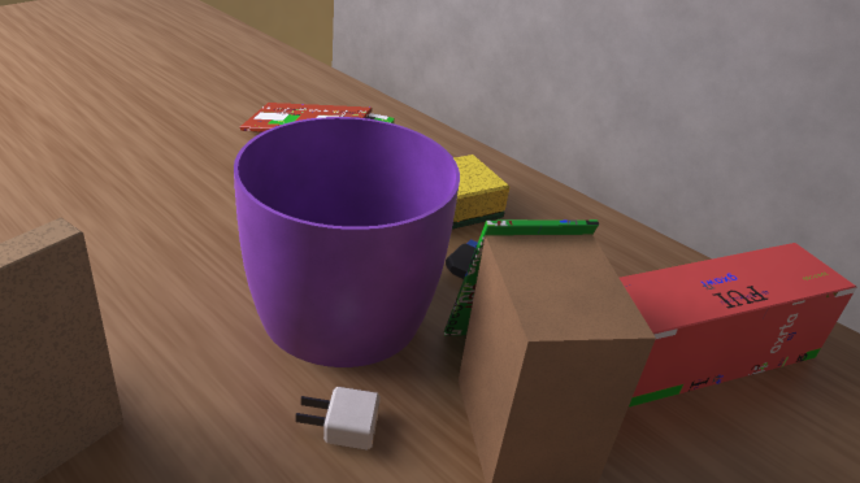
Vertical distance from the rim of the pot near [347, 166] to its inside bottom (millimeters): 104
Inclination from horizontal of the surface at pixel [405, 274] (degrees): 88
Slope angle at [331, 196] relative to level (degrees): 84
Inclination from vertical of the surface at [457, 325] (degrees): 20
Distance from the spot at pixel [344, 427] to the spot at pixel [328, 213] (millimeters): 177
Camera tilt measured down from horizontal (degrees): 35
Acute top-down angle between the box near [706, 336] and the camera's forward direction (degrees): 62
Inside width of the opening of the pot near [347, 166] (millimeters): 128
